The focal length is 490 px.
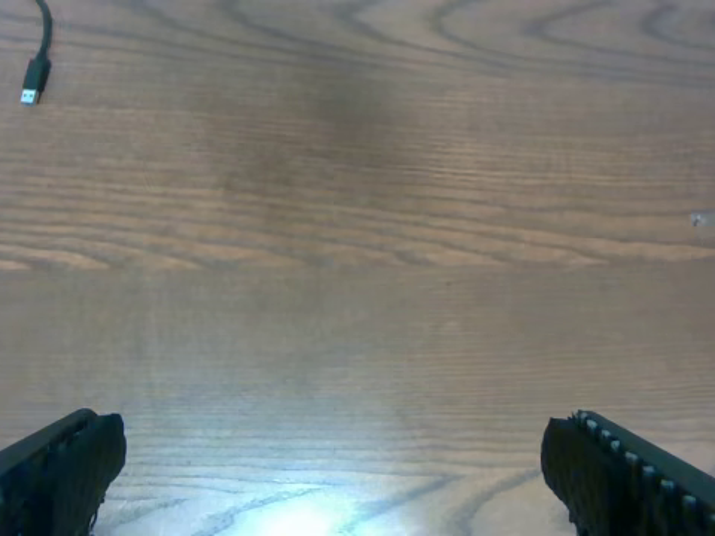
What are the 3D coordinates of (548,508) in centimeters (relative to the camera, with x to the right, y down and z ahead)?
(16.3, 20.6, 41.7)

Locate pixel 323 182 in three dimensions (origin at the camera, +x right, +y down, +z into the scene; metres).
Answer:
(-0.030, -0.076, 0.430)

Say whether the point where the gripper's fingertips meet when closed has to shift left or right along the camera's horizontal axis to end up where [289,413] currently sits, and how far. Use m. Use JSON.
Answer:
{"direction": "left", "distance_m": 0.050}

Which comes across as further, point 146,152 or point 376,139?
point 376,139

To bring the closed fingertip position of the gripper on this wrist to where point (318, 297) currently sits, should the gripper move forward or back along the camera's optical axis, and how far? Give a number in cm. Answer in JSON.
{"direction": "forward", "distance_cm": 31.7}

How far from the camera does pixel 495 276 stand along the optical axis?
0.445 metres

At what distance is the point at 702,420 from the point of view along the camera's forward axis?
1.505ft

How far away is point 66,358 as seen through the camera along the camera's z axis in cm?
36.6

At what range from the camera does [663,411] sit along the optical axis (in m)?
0.453

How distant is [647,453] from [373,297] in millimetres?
344

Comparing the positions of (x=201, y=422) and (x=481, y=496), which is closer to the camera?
(x=201, y=422)

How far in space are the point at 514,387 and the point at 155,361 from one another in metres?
0.305

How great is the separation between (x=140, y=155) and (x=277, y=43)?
163 millimetres

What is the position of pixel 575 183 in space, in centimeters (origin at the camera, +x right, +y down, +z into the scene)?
(21.1, -8.2, 47.8)

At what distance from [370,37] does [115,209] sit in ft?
0.929

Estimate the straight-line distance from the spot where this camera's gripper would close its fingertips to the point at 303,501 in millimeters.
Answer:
326

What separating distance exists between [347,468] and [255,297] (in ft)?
0.521

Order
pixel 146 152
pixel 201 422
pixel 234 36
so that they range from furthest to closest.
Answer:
pixel 234 36 > pixel 146 152 > pixel 201 422

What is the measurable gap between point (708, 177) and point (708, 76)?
0.383ft

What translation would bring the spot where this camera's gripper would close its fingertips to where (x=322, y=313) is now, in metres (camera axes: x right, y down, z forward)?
(-0.025, 0.005, 0.315)

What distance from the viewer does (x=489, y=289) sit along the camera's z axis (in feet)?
1.449

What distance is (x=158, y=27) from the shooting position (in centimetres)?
42.7

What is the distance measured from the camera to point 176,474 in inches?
14.45

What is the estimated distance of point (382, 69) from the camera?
46.1 cm

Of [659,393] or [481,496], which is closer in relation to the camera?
[481,496]

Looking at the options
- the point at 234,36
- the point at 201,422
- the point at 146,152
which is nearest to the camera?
the point at 201,422

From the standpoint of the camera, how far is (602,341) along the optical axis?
454 millimetres
